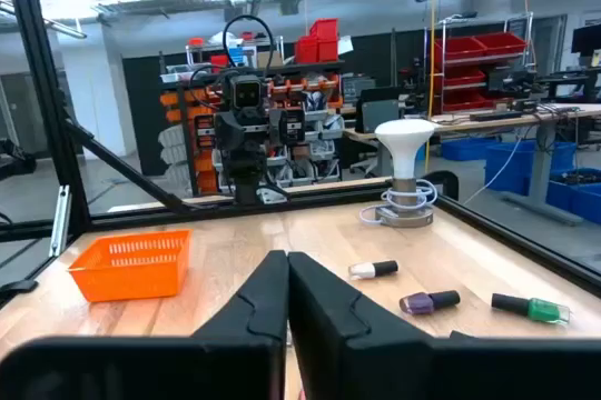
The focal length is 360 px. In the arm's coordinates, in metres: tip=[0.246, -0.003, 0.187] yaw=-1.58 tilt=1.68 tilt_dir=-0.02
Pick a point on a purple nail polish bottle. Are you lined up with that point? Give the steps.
Purple nail polish bottle: pixel (421, 303)
Where the gripper would land if it went straight down: below the image
Error right in the image ~ 0.154 m
Error up in the image ~ 0.240 m
Image right, in the arm's axes = (cos(yaw), sin(yaw)) = (cos(-1.58), sin(-1.58)) = (-0.009, -1.000)
Image up, in the arm's axes = (-sin(yaw), cos(yaw)) = (1.000, -0.009)
Move = error right * image right + error up * image up = 0.154 * (-0.009, -1.000) + 0.240 * (1.000, -0.009) = (0.239, -0.156) m
Target = tip + move = (0.246, -0.003) + (0.239, -0.156) = (0.485, -0.159) m
Distance to move = sqrt(0.239**2 + (-0.156)**2) = 0.285 m
Lined up (within 0.02 m)? 0.285 >= 0.02, so no
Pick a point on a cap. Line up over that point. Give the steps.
Cap: pixel (515, 305)
Where the gripper would land if it went straight down: below the image
Error right in the image ~ 0.243 m
Error up in the image ~ 0.225 m
Image right, in the arm's axes = (cos(yaw), sin(yaw)) = (cos(-1.58), sin(-1.58)) = (-0.009, -1.000)
Image up, in the arm's axes = (-sin(yaw), cos(yaw)) = (1.000, -0.009)
Move = error right * image right + error up * image up = 0.243 * (-0.009, -1.000) + 0.225 * (1.000, -0.009) = (0.223, -0.245) m
Target = tip + move = (0.246, -0.003) + (0.223, -0.245) = (0.469, -0.248) m
Distance to move = sqrt(0.223**2 + (-0.245)**2) = 0.331 m
Lined up to begin with (within 0.02 m)? 0.331 >= 0.02, so no
